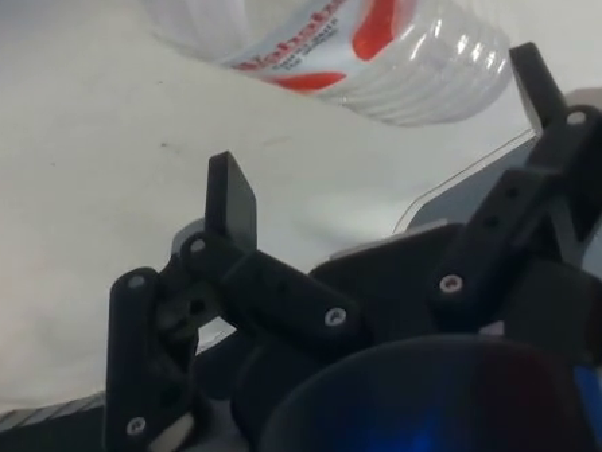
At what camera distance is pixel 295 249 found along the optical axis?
668 mm

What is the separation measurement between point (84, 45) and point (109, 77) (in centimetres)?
2.7

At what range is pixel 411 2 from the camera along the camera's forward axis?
9.45 inches

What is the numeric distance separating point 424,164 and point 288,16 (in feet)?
1.304

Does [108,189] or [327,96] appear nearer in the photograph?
[327,96]

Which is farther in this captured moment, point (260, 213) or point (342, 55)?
point (260, 213)

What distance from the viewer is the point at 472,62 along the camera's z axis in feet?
0.965

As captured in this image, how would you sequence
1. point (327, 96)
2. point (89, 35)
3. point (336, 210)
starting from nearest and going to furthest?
point (327, 96) → point (89, 35) → point (336, 210)

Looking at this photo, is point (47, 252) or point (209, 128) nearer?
point (209, 128)

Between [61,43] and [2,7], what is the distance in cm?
3.2

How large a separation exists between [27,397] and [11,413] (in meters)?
0.103

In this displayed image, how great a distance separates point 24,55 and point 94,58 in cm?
2.8

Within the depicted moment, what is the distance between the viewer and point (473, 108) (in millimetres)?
332

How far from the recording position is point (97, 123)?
351 millimetres

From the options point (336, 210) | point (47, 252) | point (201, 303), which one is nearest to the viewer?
point (201, 303)

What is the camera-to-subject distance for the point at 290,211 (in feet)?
1.880

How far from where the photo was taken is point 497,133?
1.972ft

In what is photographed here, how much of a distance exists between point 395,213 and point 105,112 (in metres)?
0.377

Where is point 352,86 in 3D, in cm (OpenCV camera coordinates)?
(1.6, -4.5, 26.5)

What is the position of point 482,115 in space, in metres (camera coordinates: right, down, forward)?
(0.120, -0.073, 0.546)

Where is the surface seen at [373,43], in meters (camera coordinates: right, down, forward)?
(0.021, -0.054, 0.243)

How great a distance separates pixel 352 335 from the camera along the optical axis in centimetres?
14.0

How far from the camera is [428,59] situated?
0.272 m
